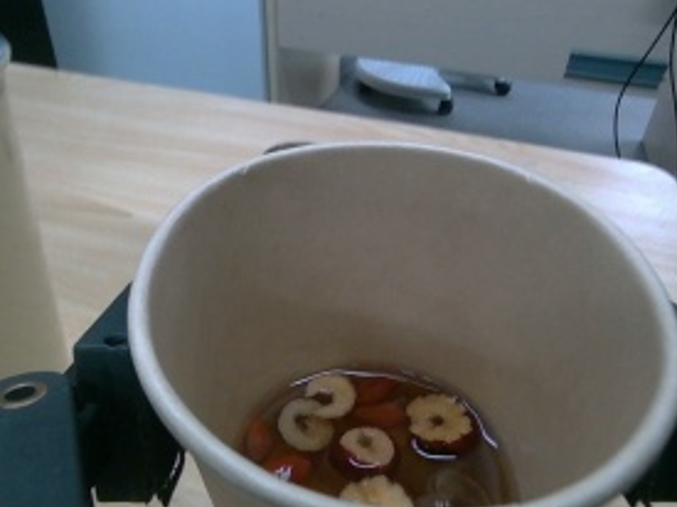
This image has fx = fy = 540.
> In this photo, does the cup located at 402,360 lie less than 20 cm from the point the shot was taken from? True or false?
true
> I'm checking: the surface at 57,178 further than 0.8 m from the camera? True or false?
false
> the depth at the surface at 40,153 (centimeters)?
36.0 cm
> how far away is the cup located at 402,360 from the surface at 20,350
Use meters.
0.107 m
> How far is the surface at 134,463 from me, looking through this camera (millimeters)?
73 mm
